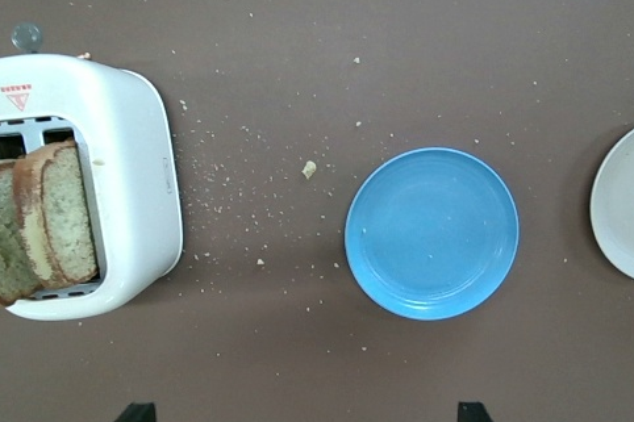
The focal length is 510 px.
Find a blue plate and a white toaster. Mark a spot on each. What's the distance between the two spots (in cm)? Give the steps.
Blue plate: pixel (432, 228), depth ≈ 59.2 cm
White toaster: pixel (16, 104), depth ≈ 40.2 cm
Offset in the image plane ≈ 37.8 cm
Depth offset = 59.2 - 40.2 = 19.0 cm
Total distance = sqrt(offset in the image plane^2 + depth offset^2) = sqrt(37.8^2 + 19.0^2) = 42.3 cm
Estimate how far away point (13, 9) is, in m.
0.541
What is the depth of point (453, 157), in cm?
56.6
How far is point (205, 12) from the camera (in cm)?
55.0
